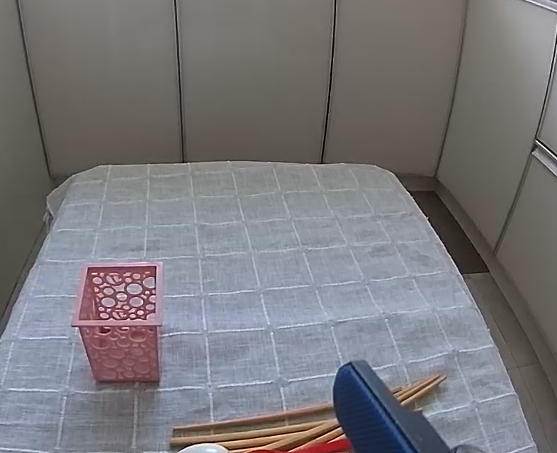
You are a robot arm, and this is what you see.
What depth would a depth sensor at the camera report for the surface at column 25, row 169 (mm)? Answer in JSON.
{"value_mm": 941}
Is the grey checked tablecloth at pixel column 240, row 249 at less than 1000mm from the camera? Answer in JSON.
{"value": true}
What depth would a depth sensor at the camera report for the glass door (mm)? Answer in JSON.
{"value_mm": null}
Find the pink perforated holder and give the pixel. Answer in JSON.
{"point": [121, 325]}
